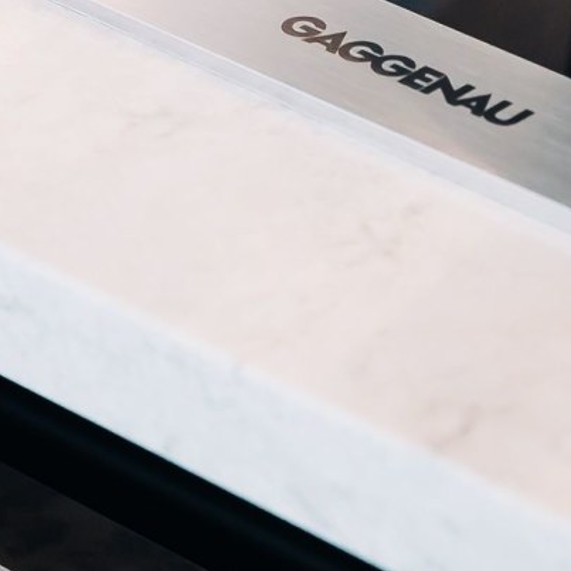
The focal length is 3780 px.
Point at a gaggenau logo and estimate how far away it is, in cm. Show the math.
Location: (407, 71)
Opposite edges: (286, 20), (532, 119)
Span in the image = √((532 − 286)² + (119 − 20)²) = 265 px
Physical span ≈ 4.1 cm
Depth = focal length × physical span ÷ span in the image = 3780 × 4.1 ÷ 265 = 58.5 cm
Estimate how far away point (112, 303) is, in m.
0.538
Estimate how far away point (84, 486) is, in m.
0.585
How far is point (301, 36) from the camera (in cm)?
58.9
